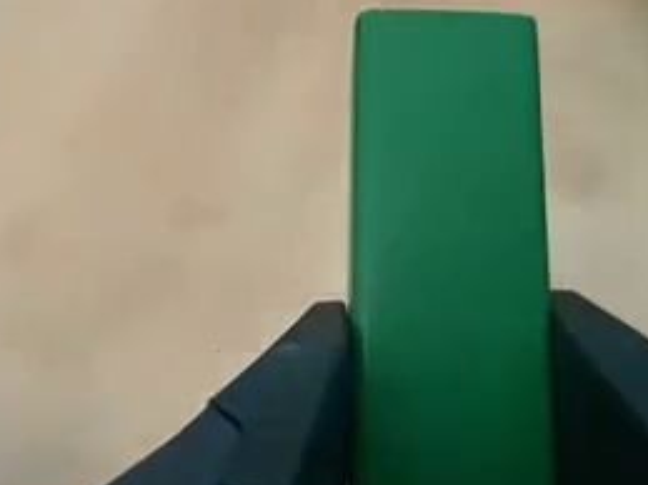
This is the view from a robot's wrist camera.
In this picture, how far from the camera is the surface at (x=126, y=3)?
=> Roughly 239 millimetres.
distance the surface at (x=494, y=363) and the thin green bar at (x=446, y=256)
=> Best guess: 14 millimetres.
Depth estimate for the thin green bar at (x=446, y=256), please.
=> Somewhere near 97 millimetres.
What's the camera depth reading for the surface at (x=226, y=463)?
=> Approximately 67 millimetres.
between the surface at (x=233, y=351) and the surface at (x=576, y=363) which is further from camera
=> The surface at (x=233, y=351), I'd say.
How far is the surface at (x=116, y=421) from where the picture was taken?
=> The camera is 207 millimetres from the surface at (x=116, y=421).
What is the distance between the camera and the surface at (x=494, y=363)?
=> It's 94 millimetres away.
